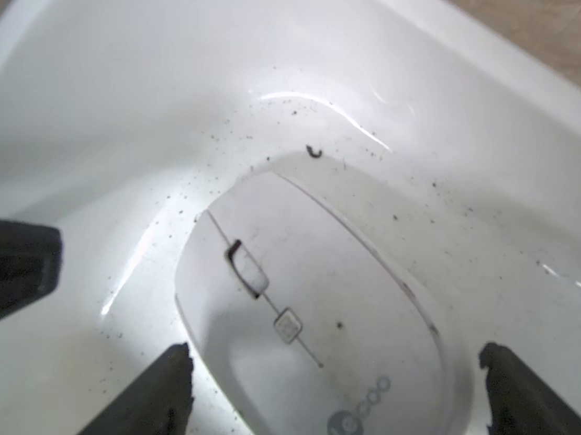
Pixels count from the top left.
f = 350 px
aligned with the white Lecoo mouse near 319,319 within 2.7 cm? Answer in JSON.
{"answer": true}
